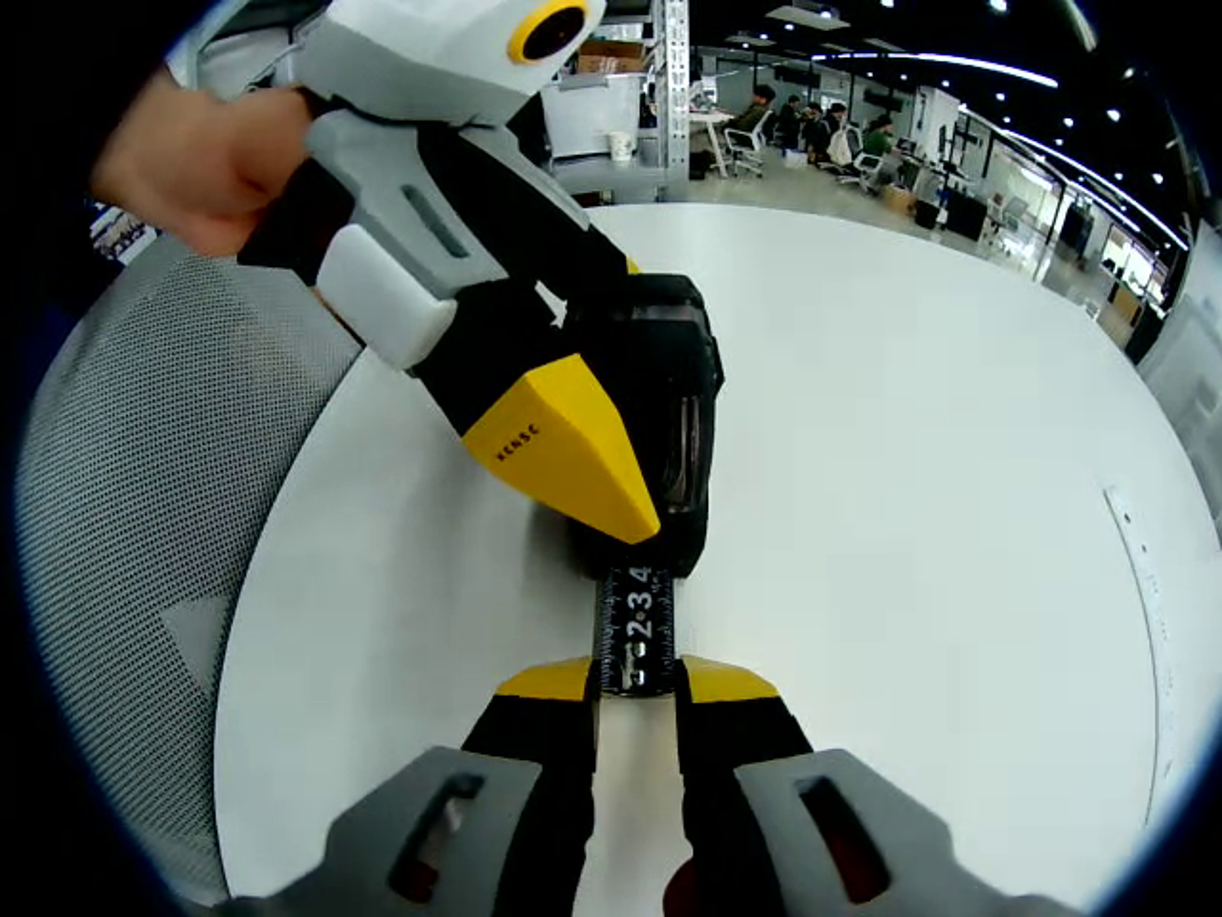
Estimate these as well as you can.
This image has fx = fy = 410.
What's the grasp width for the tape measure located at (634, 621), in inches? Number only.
0.9

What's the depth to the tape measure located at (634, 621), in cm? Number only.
11.6

